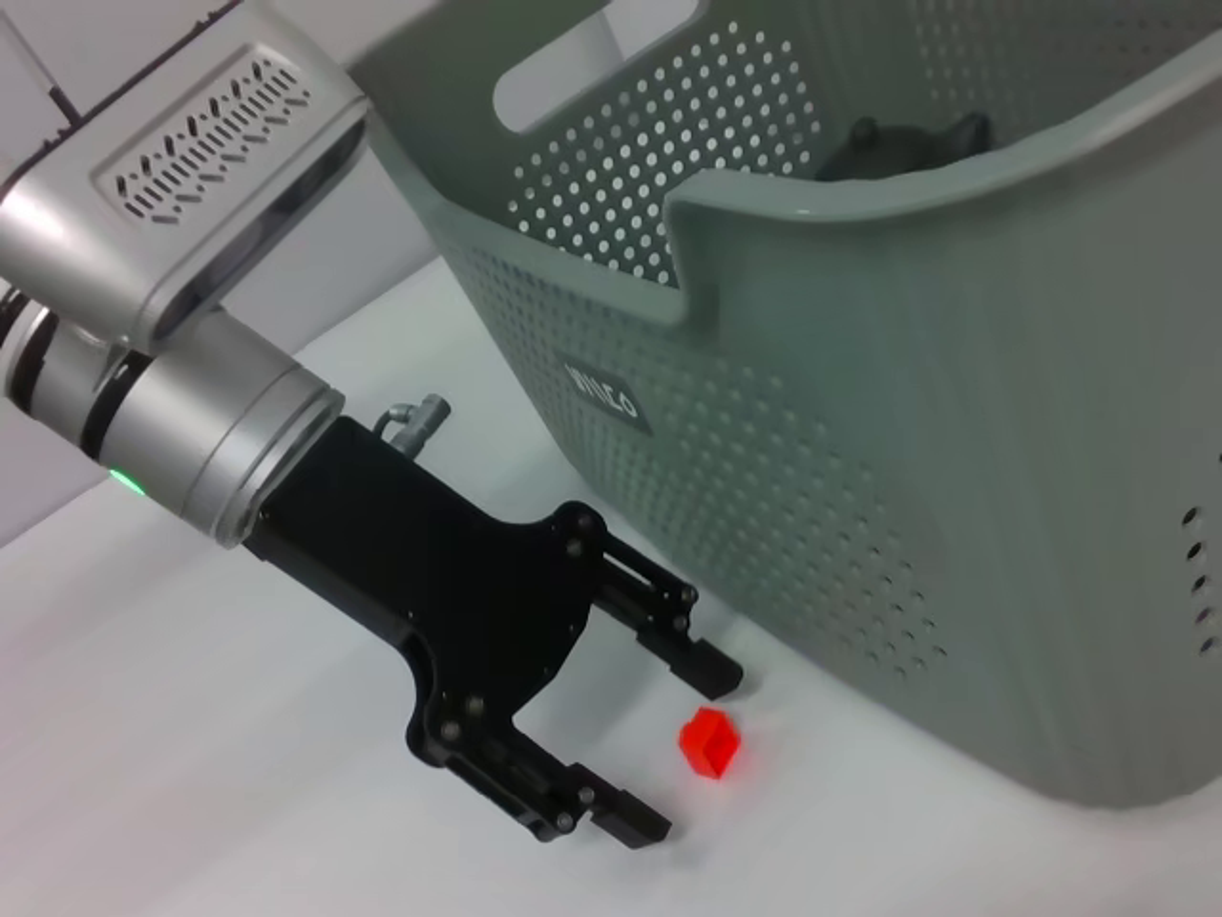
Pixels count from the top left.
Would taping a card over the right half of the image leave the storage bin seen at (905, 409) mostly uncovered?
A) yes
B) no
B) no

If you stood in front of the camera, facing it, which way, left or right, would you turn your head to look straight at the storage bin seen at (905, 409)?
A) right
B) left
B) left

